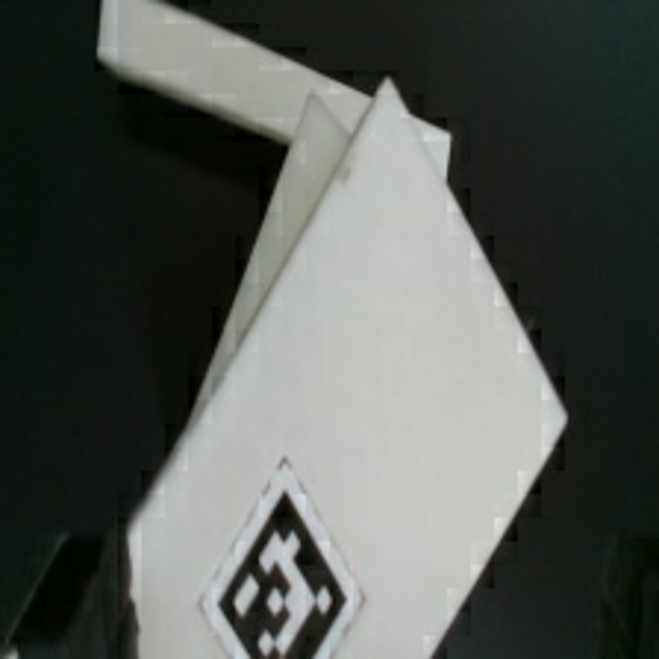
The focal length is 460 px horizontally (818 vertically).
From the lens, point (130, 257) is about 251 millimeters away.
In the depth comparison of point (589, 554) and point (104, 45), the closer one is point (104, 45).
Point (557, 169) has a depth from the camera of 276 millimeters.
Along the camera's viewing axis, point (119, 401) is 254 millimeters out.
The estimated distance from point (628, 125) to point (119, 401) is 308 millimeters.
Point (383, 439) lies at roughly 100 millimeters from the camera.
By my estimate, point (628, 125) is 279 millimeters from the camera.
